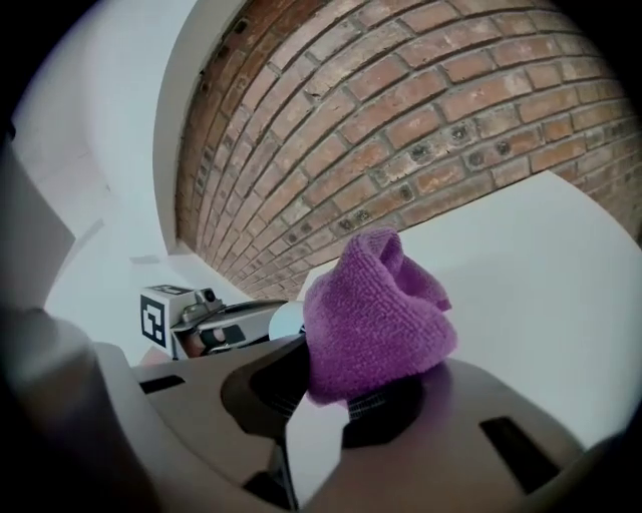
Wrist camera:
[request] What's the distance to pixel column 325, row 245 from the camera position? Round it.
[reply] Roughly 20in.
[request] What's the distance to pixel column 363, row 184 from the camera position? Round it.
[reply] Roughly 13in.
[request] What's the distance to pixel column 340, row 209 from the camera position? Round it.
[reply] Roughly 15in.
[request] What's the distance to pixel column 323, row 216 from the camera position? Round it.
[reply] Roughly 17in.
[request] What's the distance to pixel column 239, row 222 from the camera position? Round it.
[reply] Roughly 22in.
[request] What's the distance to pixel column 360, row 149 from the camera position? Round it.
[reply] Roughly 11in.
